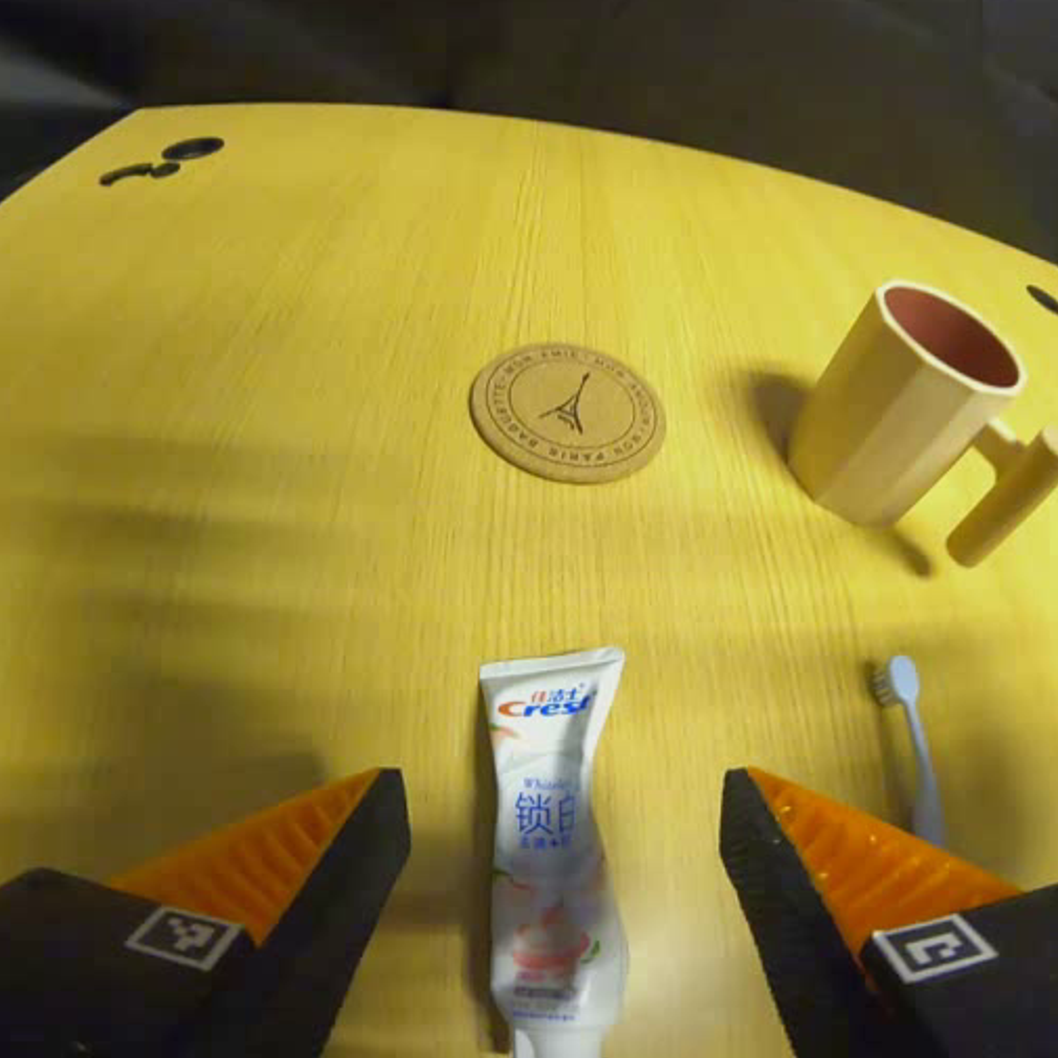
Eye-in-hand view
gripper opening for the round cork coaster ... 3.7 in
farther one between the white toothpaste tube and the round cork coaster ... the round cork coaster
